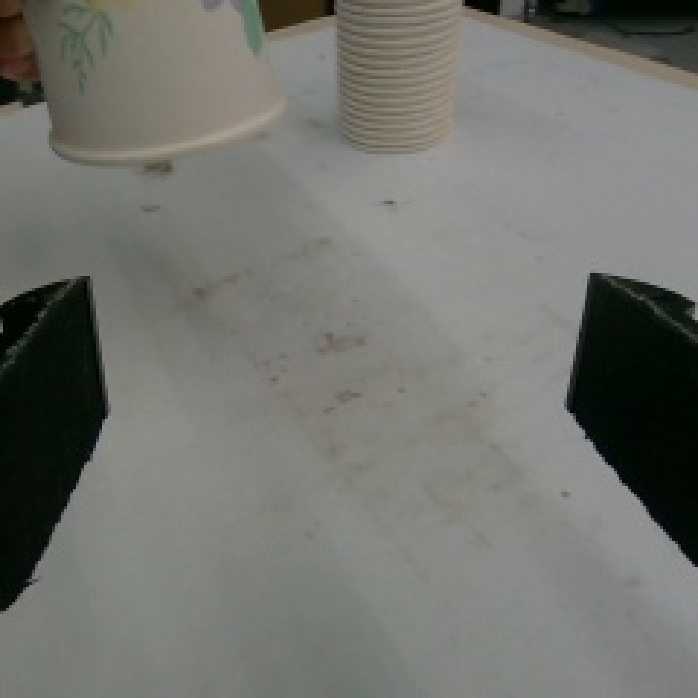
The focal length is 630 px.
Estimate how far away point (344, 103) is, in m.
0.394
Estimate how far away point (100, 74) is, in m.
0.150
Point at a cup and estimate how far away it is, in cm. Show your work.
Location: (161, 91)
Opposite edges: (45, 81), (274, 81)
Size in the image = 274 − 45 = 229 px
True size ≈ 5.8 cm
Distance = focal length × true size ÷ size in the image = 630 × 5.8 ÷ 229 = 16.0 cm
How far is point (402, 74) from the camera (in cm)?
35.8
